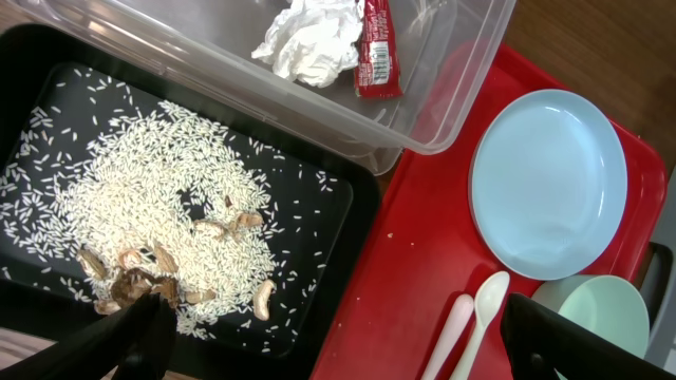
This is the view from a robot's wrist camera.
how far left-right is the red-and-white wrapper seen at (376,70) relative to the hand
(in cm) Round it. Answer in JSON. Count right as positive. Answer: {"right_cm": 3}
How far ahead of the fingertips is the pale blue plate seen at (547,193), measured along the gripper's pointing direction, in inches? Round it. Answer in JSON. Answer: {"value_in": 10}
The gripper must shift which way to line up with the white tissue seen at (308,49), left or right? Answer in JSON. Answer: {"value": "left"}
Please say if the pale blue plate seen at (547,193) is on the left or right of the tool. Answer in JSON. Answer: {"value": "right"}
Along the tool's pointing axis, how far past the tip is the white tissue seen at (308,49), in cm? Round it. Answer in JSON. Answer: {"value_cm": 21}
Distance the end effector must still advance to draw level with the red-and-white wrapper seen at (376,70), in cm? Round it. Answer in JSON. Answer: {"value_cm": 22}
